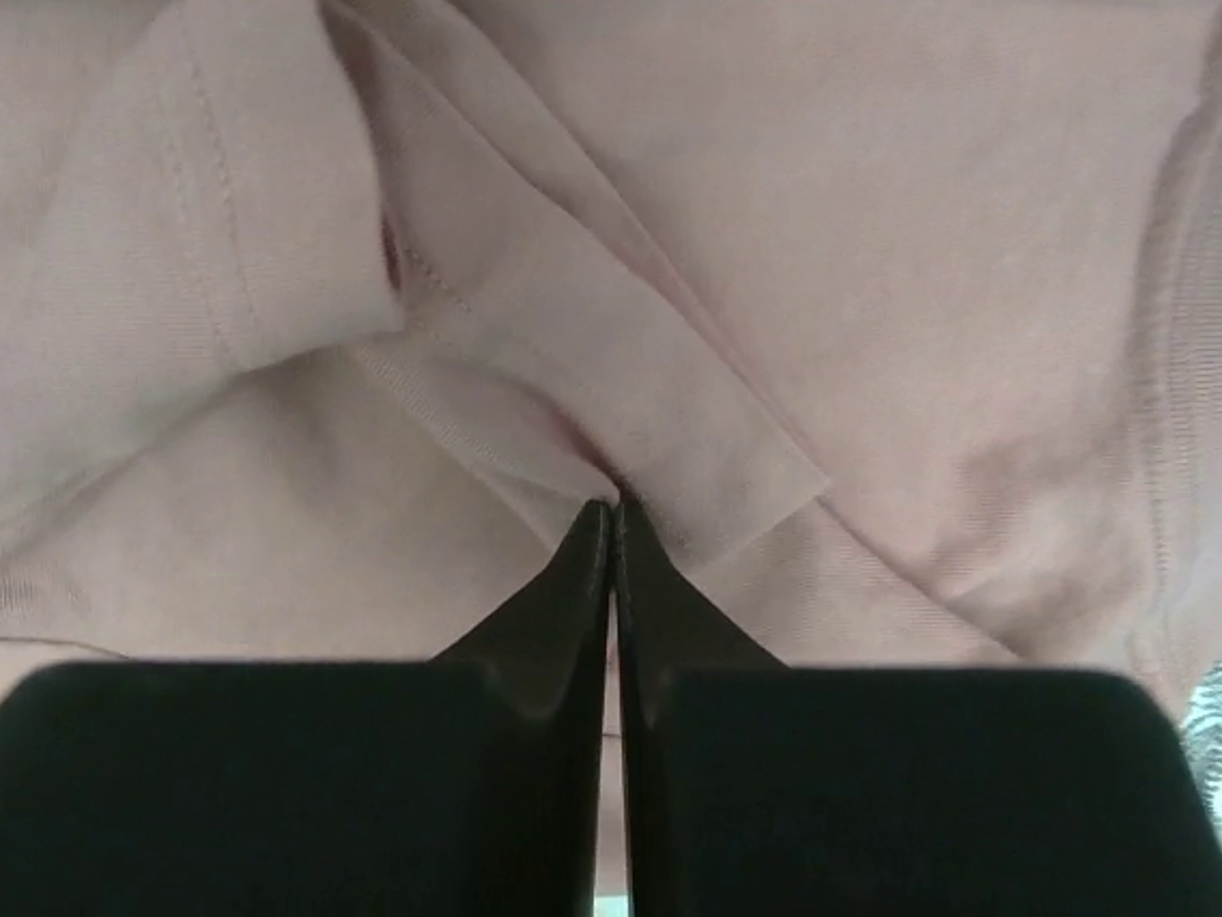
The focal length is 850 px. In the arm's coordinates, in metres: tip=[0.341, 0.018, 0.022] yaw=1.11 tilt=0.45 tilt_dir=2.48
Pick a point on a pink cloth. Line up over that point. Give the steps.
Pink cloth: at (857, 222)
Going straight down, the gripper lands at: (608, 495)
Error right in the picture ≈ 0.043 m
Error up in the picture ≈ 0.049 m
Picture right, in the arm's axes = (cos(yaw), sin(yaw)) = (cos(1.11), sin(1.11)) = (0.445, 0.896)
Picture up, in the arm's axes = (-sin(yaw), cos(yaw)) = (-0.896, 0.445)
Move = error right × picture right + error up × picture up = 0.043 × (0.445, 0.896) + 0.049 × (-0.896, 0.445) = (-0.025, 0.060) m
New position = tip + move = (0.341, 0.018) + (-0.025, 0.060) = (0.316, 0.078) m
Length of the move = √((-0.025)² + 0.060²) = 0.065 m
Lined up before the move (within 0.02 m)? 0.065 ≥ 0.02, so no
